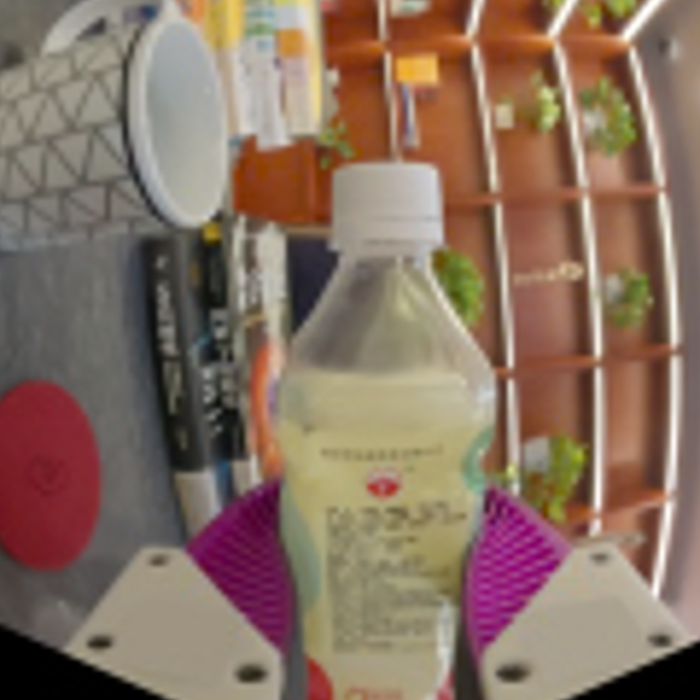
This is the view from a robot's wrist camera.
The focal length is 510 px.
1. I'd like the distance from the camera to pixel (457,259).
about 2.18 metres
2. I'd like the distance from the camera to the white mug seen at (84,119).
about 0.13 metres
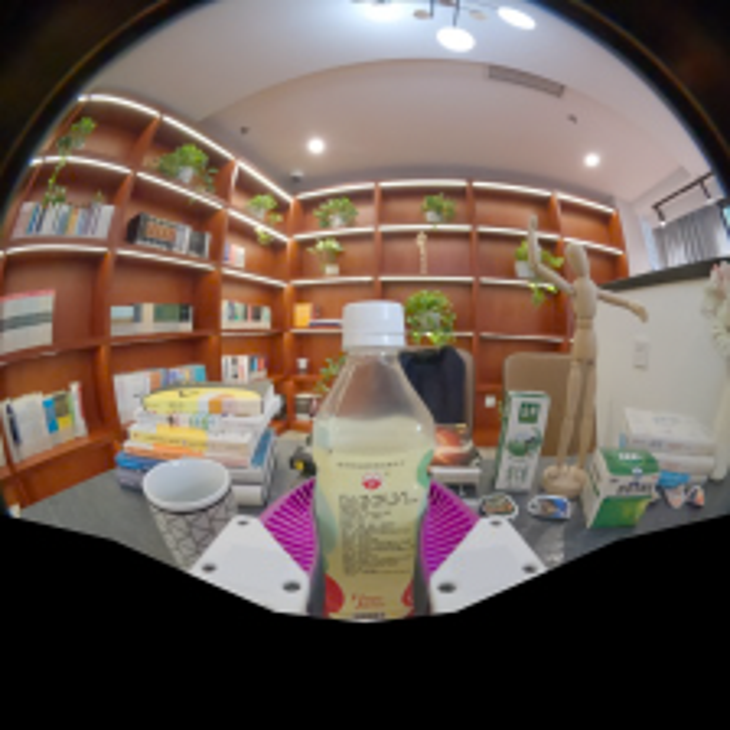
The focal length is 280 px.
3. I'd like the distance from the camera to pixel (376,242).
about 2.18 metres
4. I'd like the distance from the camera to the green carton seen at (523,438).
about 0.31 metres
